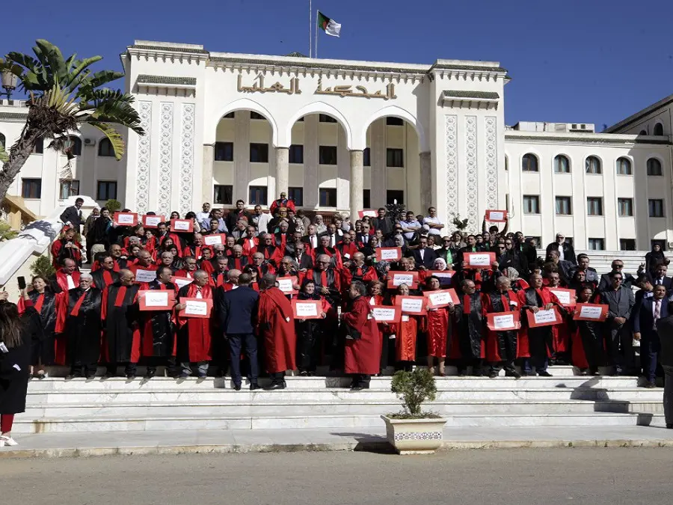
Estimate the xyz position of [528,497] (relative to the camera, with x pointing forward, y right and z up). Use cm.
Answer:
(597, 158, -201)

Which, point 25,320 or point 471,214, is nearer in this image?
point 25,320

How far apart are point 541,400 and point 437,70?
2157cm

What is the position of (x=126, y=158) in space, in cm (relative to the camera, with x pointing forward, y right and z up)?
(2758, -794, 354)

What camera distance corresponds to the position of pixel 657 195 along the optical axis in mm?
35840

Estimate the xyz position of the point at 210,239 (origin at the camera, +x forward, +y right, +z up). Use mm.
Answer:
(14453, -2500, 267)

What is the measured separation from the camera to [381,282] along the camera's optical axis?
450 inches

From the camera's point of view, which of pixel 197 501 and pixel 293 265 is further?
pixel 293 265

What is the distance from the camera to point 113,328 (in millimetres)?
10465

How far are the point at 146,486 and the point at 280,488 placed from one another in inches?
45.4

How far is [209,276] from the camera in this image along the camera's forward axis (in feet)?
39.1

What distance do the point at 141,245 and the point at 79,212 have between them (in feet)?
13.8

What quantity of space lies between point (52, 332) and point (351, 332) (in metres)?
4.29

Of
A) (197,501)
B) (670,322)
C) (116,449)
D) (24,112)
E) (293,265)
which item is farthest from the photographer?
(24,112)

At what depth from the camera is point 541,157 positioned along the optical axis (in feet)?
116

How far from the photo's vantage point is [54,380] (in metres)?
10.1

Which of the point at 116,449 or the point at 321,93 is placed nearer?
the point at 116,449

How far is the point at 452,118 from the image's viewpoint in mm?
29518

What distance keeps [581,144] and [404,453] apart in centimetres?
3098

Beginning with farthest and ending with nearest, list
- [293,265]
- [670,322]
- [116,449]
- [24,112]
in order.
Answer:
[24,112]
[293,265]
[670,322]
[116,449]

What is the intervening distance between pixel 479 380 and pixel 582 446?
8.61 ft

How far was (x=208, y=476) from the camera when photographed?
6.65m

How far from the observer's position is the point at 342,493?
6.06 m
